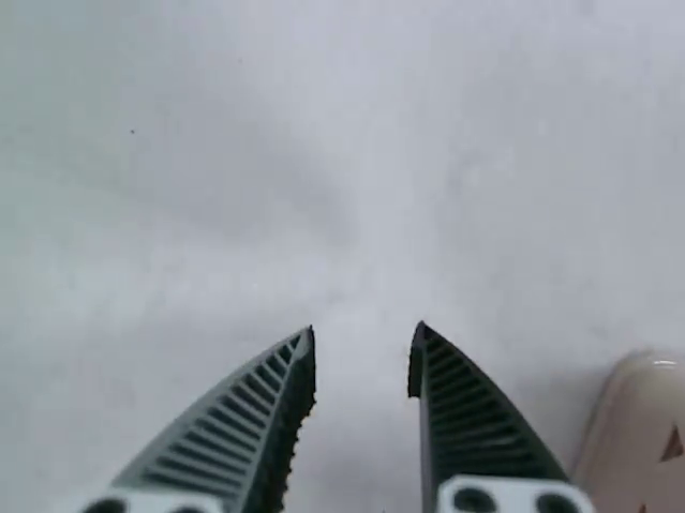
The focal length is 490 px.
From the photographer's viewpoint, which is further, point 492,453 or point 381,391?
point 381,391

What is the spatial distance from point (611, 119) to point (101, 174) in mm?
150

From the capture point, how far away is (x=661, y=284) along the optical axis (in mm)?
161

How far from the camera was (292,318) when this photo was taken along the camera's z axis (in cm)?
15.1

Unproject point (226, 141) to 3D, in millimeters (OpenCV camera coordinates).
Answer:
(-33, -33, 139)

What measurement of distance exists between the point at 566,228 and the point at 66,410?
0.17m

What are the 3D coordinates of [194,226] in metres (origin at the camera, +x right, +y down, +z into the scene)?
(-0.044, -0.009, 0.143)

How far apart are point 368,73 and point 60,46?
0.276 ft

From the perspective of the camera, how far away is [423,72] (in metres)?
0.14

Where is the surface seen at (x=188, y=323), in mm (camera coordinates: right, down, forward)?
(-47, 21, 149)

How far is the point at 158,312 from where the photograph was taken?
0.484 feet

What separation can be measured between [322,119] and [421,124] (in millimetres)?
29

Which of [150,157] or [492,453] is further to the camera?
[150,157]

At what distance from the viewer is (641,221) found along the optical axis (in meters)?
0.16

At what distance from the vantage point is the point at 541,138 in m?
0.15

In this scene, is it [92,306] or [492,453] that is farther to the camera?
[92,306]

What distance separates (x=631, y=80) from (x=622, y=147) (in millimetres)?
19

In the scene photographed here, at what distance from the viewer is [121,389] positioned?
0.15m

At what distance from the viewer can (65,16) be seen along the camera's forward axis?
12.9 cm

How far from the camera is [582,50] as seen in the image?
0.470 ft

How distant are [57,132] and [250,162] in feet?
0.17
